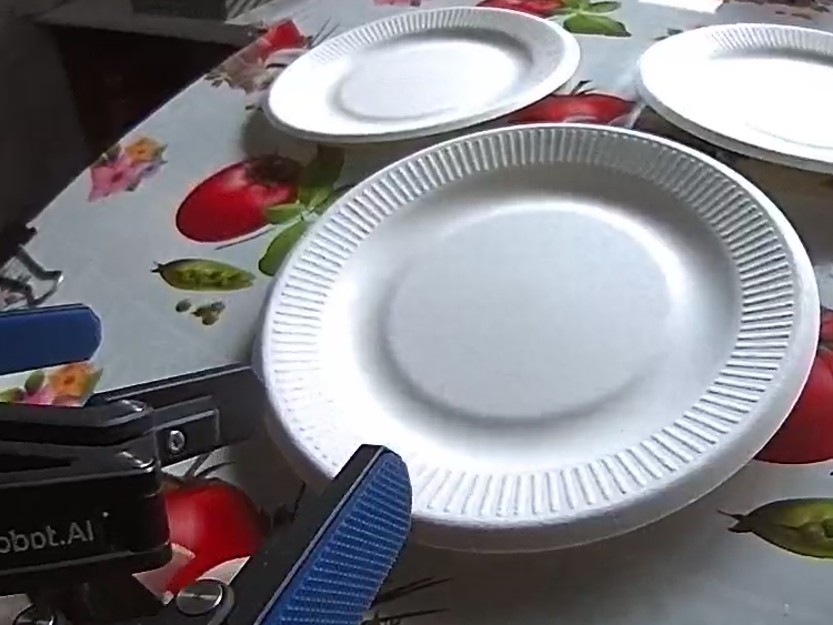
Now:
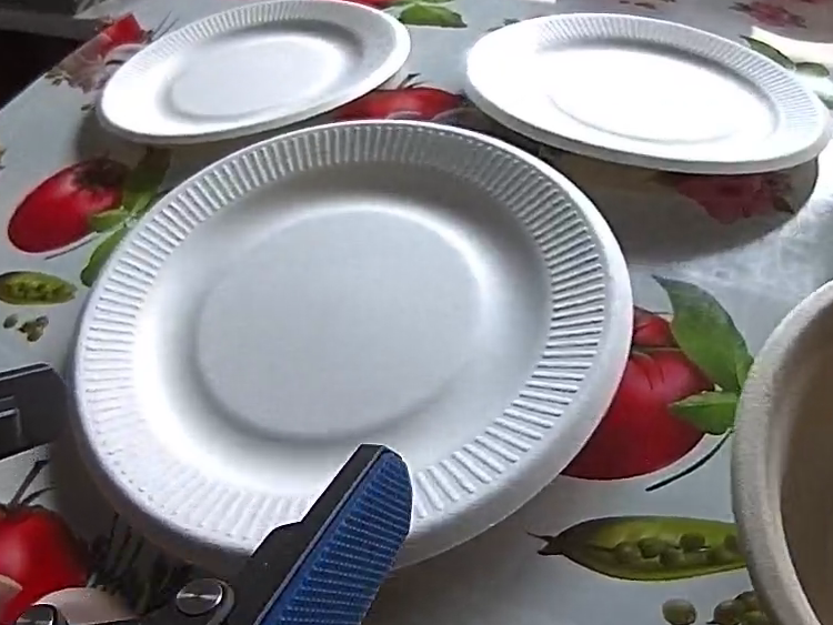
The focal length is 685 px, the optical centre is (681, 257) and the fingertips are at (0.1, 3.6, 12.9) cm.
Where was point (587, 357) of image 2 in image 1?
[780, 349]
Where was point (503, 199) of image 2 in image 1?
[689, 200]
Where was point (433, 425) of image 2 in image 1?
[633, 409]
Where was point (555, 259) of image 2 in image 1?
[744, 257]
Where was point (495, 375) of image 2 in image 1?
[689, 366]
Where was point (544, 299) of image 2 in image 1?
[734, 294]
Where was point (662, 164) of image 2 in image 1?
out of view
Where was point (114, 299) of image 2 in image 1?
[300, 286]
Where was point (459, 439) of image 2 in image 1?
[658, 422]
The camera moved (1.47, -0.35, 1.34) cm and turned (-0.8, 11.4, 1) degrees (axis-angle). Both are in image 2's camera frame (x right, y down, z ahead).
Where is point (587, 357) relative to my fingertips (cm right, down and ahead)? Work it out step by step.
Same point in image 1: (780, 349)
Lens distortion: small
With the camera's turn undone = (780, 349) rotated by (0.8, -11.4, -1) degrees = (644, 338)
Shift in x = 644 − 587 = 57 px
Pixels from centre = 644 − 681 = -37 px
Depth = (focal length × move right − pixels from centre × move ahead) / shift = (685 × 1.47 − (-37) × 1.34) / 57 = (1006.95 − (-49.58)) / 57 = 1056.53 / 57 = 18.5 cm
Right of the camera = (x − centre x) × depth / focal length = (587 − 681) × 18.5 / 685 = -2.5 cm
Down from the camera = (y − centre y) × depth / focal length = (357 − 257) × 18.5 / 685 = 2.7 cm
Offset = (right, down, depth) − fingertips = (-2.5, 2.7, 18.5) − (0.1, 3.6, 12.9) = (-2.6, -0.9, 5.6) cm
If I closed now, would that point be between the fingertips? no
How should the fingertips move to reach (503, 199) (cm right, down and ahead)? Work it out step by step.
Same point in image 1: (689, 200)
Lens distortion: too large to triangulate
Depth by eye ≈ 22.7 cm
Right of the camera = (x − centre x) × depth / focal length = (503 − 681) × 22.7 / 685 = -5.9 cm
Down from the camera = (y − centre y) × depth / focal length = (199 − 257) × 22.7 / 685 = -1.9 cm
Offset = (right, down, depth) − fingertips = (-5.9, -1.9, 22.7) − (0.1, 3.6, 12.9) = (-6.0, -5.5, 9.8) cm
If I closed now, would that point be between the fingertips? no
